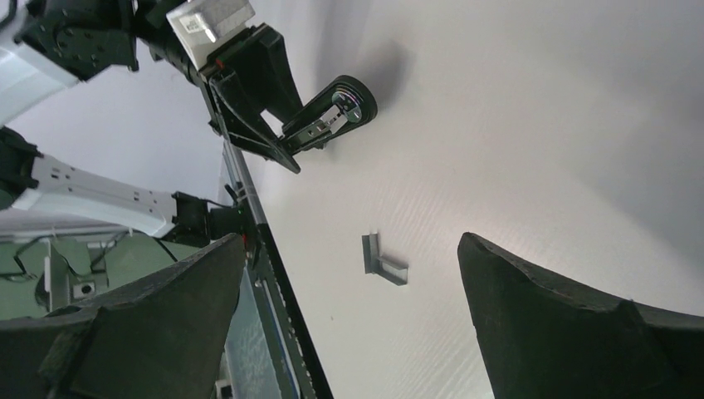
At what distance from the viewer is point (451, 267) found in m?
0.229

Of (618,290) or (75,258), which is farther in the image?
(75,258)

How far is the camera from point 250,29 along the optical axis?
1.020 feet

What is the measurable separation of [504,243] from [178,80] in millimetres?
801

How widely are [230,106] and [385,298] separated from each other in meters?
0.210

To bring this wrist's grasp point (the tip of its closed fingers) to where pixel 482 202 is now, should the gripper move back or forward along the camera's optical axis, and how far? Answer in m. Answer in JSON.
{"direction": "forward", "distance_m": 0.057}

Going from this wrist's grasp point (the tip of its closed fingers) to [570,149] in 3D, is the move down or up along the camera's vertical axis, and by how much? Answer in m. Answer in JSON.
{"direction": "up", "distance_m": 0.040}

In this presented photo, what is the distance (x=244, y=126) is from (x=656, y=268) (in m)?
0.313

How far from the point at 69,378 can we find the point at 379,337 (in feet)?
0.879

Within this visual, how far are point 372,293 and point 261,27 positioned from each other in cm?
25.6

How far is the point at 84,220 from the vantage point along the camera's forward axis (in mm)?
877

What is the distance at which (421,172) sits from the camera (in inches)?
9.95

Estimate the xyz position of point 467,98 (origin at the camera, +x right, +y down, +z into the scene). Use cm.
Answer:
(6.8, -6.1, 21.4)

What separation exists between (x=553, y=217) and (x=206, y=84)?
11.16 inches

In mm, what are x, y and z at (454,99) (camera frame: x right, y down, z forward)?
(62, -63, 224)

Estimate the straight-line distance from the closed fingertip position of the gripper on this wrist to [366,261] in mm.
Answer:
163

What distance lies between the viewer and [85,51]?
0.311 meters

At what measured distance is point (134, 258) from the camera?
1.036 metres

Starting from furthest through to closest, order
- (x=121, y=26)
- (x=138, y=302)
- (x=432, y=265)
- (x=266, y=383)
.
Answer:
(x=266, y=383)
(x=121, y=26)
(x=432, y=265)
(x=138, y=302)

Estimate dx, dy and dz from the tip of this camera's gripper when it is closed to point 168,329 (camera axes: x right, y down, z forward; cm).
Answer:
(-4.4, 1.5, -6.2)

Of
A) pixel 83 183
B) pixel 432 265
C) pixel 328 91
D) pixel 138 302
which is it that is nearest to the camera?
pixel 138 302

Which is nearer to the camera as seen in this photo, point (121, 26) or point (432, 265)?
point (432, 265)

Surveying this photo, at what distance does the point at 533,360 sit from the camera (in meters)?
0.088

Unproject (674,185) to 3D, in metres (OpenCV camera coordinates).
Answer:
(0.117, -0.005, 0.130)

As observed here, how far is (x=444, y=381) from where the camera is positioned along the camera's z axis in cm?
23.5

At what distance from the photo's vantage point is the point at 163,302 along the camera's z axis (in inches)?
3.36

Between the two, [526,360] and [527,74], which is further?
[527,74]
